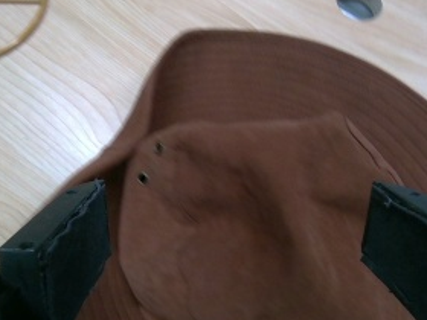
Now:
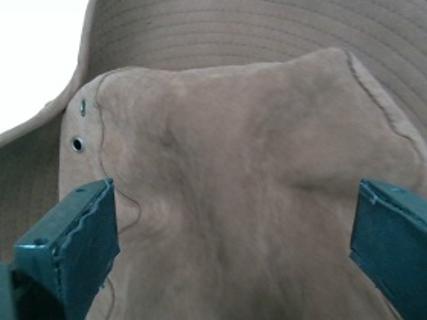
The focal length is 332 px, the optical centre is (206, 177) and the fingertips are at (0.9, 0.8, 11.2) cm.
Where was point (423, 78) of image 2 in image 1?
[388, 135]
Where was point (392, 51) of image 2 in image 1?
[366, 116]
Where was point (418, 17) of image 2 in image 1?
[380, 92]
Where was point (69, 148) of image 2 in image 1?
[134, 181]
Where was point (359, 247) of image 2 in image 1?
[371, 251]
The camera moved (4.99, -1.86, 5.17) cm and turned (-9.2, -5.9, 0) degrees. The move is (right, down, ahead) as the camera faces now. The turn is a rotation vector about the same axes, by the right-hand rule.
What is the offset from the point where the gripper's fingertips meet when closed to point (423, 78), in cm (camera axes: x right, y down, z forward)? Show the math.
In image 1: (388, 135)
Lens distortion: small
Corrected for the turn = (388, 135) rotated by (9.2, 5.9, 0) degrees = (443, 74)
Disparity in x = 443 - 423 = 20 px
Pixels from centre = 443 - 206 = 237 px
Depth = (focal length × move right - pixels from centre × move ahead) / disparity = (332 × 4.99 - 237 × 5.17) / 20 = (1656.68 - 1225.29) / 20 = 431.39 / 20 = 21.6 cm
Right of the camera ≈ 14.3 cm
Down from the camera ≈ -6.5 cm
Offset = (right, down, depth) - fingertips = (14.3, -6.5, 21.6) - (0.9, 0.8, 11.2) = (13.4, -7.3, 10.4) cm
Between the fingers? no
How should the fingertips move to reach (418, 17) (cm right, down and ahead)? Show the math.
In image 1: (380, 92)
Lens distortion: small
Corrected for the turn = (380, 92) rotated by (9.2, 5.9, 0) degrees = (439, 24)
Disparity in x = 439 - 418 = 21 px
Pixels from centre = 439 - 206 = 233 px
Depth = (focal length × move right - pixels from centre × move ahead) / disparity = (332 × 4.99 - 233 × 5.17) / 21 = (1656.68 - 1204.61) / 21 = 452.07 / 21 = 21.5 cm
Right of the camera ≈ 13.9 cm
Down from the camera ≈ -10.5 cm
Offset = (right, down, depth) - fingertips = (13.9, -10.5, 21.5) - (0.9, 0.8, 11.2) = (13.0, -11.3, 10.3) cm
Between the fingers? no
